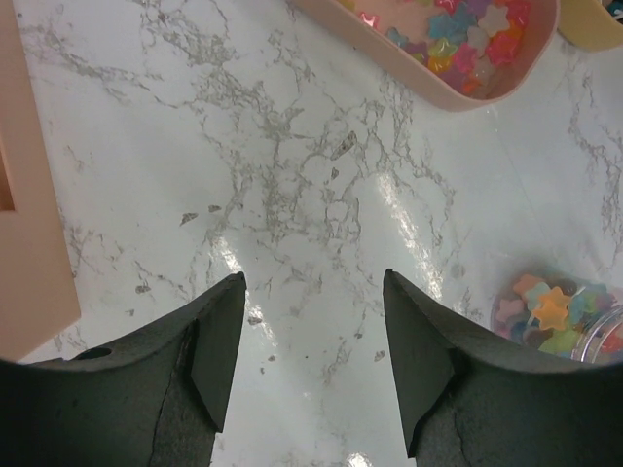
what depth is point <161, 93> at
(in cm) 26.5
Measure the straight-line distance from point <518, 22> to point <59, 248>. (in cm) 35.9
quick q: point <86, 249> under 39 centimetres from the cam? yep
